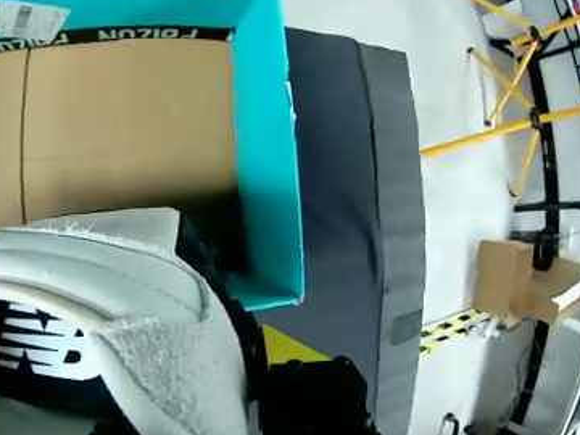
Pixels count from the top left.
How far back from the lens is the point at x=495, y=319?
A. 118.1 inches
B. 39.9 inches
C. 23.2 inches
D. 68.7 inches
D
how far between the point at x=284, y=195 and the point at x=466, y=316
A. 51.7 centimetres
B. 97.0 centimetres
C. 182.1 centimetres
C
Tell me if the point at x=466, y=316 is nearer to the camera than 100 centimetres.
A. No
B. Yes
A
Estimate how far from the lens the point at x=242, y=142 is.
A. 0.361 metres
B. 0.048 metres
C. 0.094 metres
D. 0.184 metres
A
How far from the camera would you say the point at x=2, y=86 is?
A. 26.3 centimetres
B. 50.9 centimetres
A
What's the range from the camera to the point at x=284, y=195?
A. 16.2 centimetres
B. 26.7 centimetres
B
